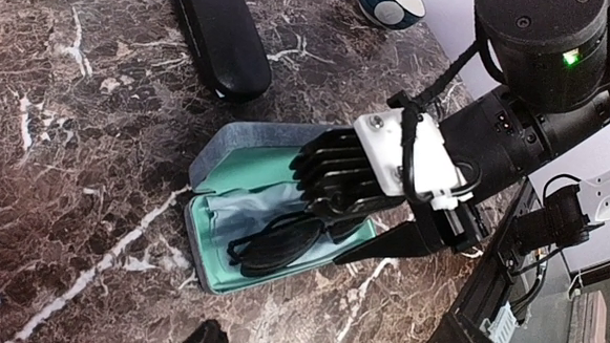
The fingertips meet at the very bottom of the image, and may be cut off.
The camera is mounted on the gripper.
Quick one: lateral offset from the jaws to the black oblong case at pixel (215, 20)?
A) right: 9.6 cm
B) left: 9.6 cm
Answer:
B
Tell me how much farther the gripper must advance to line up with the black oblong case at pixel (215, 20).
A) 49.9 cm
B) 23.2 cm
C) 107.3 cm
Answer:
B
